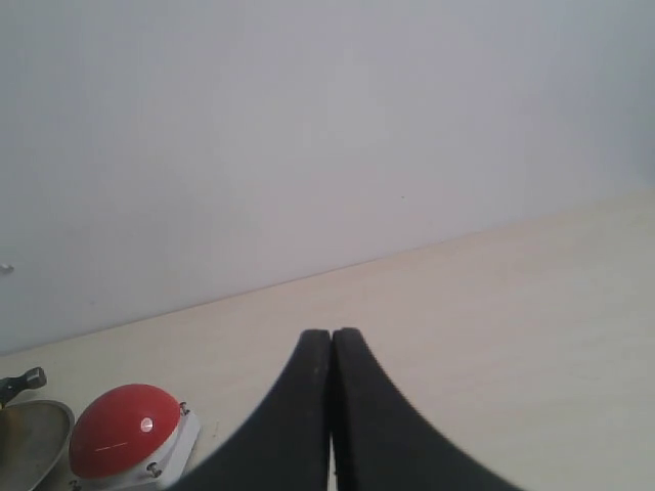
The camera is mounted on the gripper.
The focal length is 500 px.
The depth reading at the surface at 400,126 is 25 in.
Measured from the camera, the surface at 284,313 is 25 in away.
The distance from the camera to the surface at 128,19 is 23 in.
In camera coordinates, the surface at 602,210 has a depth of 27 in.
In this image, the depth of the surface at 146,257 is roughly 27 in.
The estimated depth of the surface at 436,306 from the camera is 22 in.
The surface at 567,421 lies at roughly 15 in from the camera.
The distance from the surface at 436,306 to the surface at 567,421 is 8 in.
